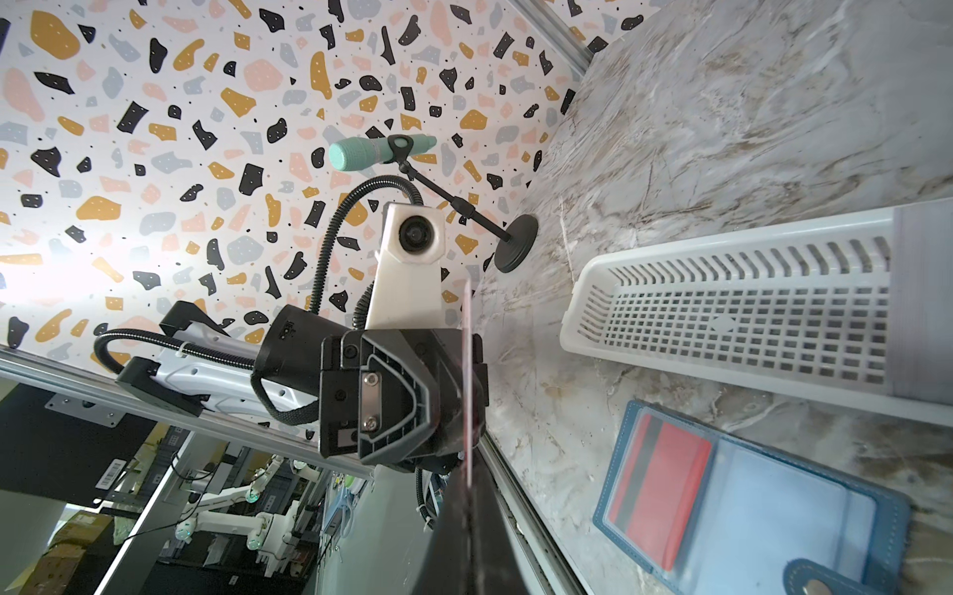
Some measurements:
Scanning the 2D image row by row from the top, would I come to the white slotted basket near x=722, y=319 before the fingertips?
yes
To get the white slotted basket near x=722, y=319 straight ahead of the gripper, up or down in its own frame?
down
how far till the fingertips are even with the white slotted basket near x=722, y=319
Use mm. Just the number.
165
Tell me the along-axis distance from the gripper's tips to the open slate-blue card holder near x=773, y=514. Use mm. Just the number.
55
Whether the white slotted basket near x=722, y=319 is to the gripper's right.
yes
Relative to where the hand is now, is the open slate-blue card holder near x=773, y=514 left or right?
right
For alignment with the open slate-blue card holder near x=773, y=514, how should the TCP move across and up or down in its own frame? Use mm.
right by 177; down by 105
